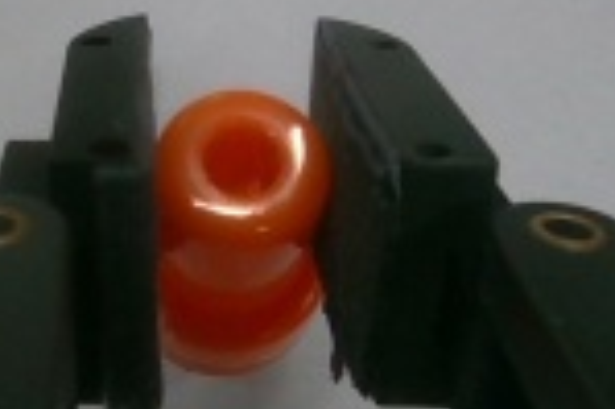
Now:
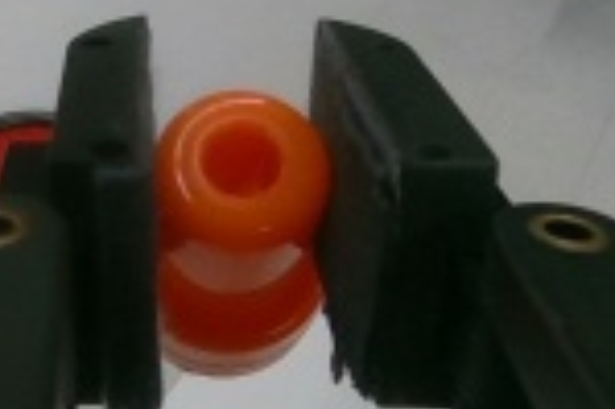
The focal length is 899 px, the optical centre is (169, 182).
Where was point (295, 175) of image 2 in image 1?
moved
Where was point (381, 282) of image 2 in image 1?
on the gripper
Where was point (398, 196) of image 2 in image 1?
on the gripper
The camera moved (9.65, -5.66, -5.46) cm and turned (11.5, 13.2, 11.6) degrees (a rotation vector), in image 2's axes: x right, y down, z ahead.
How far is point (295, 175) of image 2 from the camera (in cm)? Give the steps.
Same point in image 1: it moved, so can't triangulate
Estimated depth ~ 10.1 cm
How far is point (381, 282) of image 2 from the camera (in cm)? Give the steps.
Same point in image 1: it moves with the camera, so can't triangulate
Estimated depth ~ 8.6 cm
